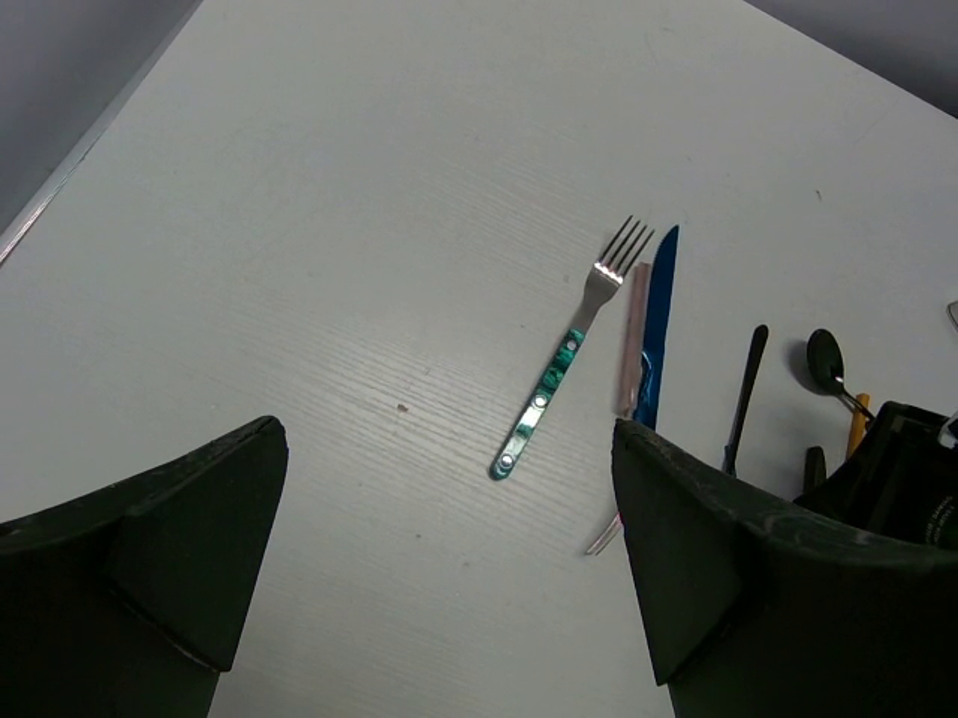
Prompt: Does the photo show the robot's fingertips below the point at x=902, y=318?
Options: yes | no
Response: yes

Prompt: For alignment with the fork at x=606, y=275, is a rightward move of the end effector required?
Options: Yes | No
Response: Yes

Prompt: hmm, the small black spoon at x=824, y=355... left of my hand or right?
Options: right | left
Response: right

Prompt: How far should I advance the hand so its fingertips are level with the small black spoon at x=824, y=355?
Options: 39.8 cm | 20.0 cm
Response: 20.0 cm

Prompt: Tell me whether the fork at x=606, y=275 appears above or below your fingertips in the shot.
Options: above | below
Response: above

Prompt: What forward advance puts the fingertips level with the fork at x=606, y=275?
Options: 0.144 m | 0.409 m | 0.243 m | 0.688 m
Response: 0.243 m

